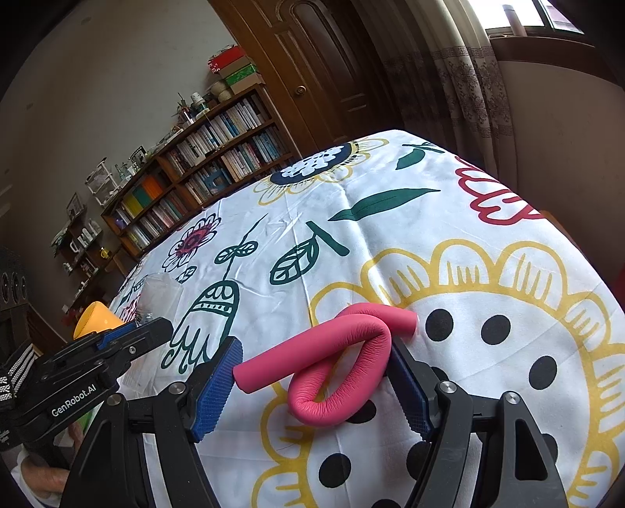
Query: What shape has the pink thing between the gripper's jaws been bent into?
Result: A loop with crossing ends
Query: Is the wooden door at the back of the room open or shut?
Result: The wooden door looks shut.
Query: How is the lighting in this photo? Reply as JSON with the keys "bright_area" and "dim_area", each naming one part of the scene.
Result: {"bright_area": "window at the top right", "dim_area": "room behind the table"}
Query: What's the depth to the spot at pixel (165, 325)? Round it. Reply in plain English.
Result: The depth is 15 centimeters.
